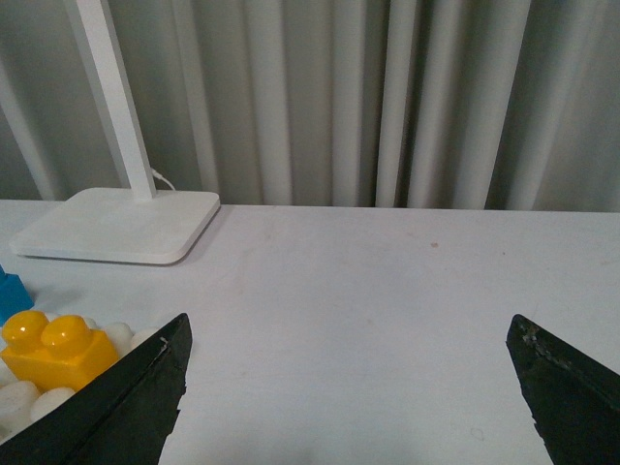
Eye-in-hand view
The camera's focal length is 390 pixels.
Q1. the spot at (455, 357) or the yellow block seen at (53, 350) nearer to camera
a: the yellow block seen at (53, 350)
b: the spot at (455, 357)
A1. a

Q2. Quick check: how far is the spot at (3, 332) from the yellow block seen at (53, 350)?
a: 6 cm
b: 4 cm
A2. b

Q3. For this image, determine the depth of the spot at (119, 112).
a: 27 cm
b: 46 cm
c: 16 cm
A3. b

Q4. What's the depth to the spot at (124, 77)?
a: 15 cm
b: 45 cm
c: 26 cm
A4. b

